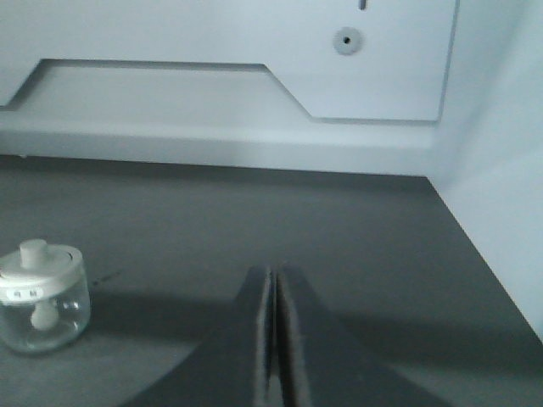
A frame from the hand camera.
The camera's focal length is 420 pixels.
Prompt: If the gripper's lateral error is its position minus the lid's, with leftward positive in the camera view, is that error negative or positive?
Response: negative

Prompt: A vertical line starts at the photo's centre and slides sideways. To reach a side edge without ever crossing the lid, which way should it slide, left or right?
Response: right

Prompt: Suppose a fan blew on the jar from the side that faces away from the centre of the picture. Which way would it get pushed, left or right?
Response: right

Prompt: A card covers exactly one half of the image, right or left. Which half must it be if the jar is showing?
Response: right

